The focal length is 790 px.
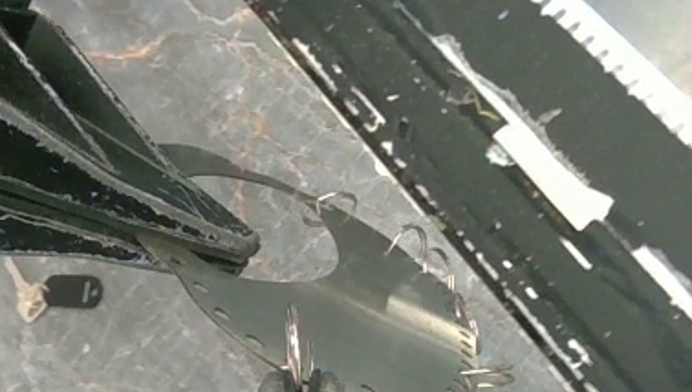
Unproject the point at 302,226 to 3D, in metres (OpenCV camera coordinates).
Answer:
(-0.026, 0.018, 0.462)

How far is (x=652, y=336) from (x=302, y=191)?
0.673 ft

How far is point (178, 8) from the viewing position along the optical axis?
53.1 cm

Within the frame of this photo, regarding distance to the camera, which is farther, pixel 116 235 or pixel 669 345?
pixel 669 345

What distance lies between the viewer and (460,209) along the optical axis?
1.421ft

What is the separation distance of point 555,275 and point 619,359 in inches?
2.05

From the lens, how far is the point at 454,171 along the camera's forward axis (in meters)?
0.439

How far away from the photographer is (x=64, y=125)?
0.173 m

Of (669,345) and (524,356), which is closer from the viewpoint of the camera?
(669,345)

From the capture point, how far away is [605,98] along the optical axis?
414 mm

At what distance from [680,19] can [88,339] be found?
0.391 metres

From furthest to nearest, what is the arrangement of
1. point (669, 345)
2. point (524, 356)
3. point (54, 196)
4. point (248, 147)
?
point (248, 147) > point (524, 356) > point (669, 345) > point (54, 196)

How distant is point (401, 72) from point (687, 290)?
19.2cm

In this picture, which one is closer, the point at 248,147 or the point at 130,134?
the point at 130,134

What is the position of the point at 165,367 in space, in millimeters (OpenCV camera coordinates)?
(-112, 106, 479)

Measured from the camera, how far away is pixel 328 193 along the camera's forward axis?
0.463m

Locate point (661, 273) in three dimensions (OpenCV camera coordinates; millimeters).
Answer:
(152, 38, 386)

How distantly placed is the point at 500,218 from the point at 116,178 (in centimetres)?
28.8

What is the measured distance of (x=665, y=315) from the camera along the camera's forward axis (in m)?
0.382

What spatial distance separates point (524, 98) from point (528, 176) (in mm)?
42

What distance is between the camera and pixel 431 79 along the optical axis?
45.5 centimetres

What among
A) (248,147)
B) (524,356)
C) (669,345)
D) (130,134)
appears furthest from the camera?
(248,147)

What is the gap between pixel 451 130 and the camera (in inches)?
17.48
